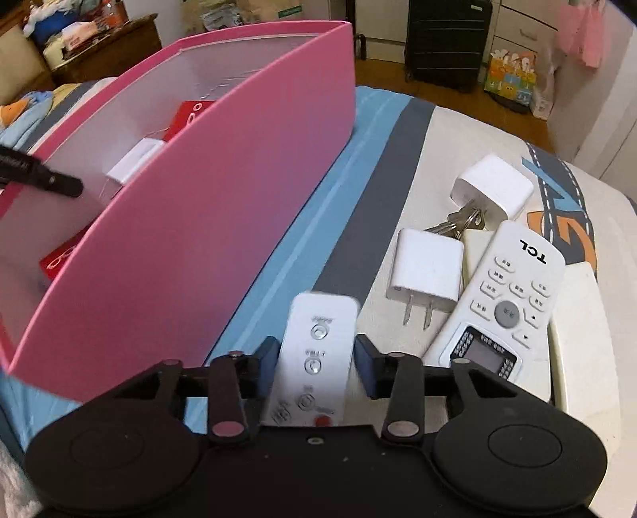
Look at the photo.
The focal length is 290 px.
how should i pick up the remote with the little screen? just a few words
grip its long sides, avoid the buttons
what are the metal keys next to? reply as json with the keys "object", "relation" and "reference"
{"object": "keys", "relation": "next to", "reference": "white power adapters"}
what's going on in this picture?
a black gripper is over a bed or similar surface with a patterned cloth, where a pink box sits near white remotes, power adapters and some keys.
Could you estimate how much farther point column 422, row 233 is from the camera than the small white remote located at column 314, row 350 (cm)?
~5.0 cm
